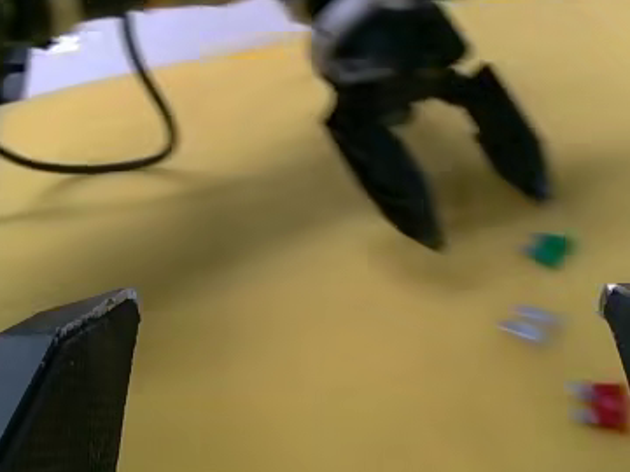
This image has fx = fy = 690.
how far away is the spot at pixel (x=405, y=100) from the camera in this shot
32.3 centimeters
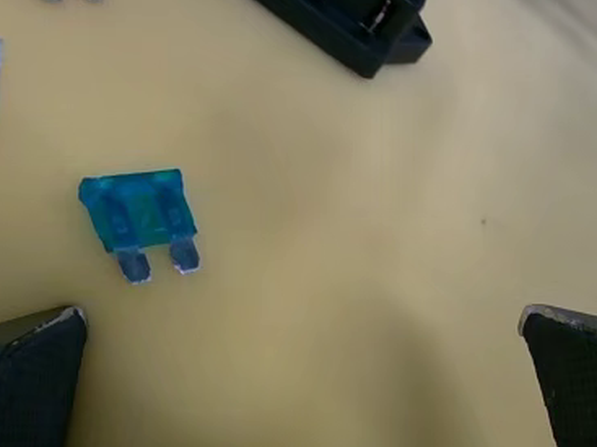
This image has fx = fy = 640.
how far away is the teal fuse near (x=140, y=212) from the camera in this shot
10.7 centimeters
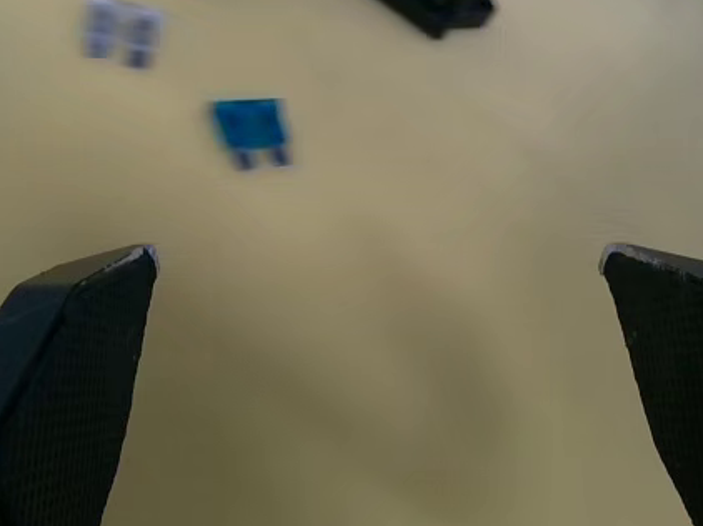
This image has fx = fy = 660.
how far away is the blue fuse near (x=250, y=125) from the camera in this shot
16.4 centimeters
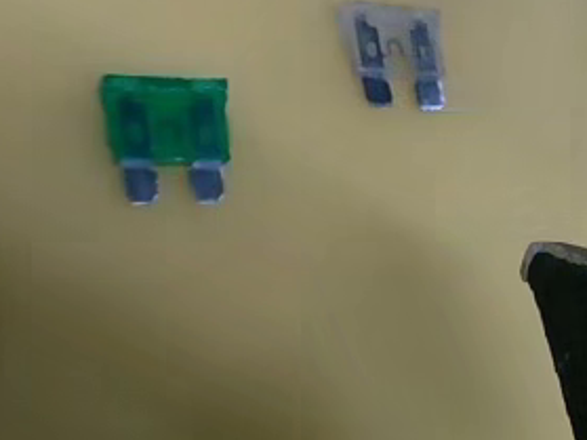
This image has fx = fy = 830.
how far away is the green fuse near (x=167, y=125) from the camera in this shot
11.9 centimeters
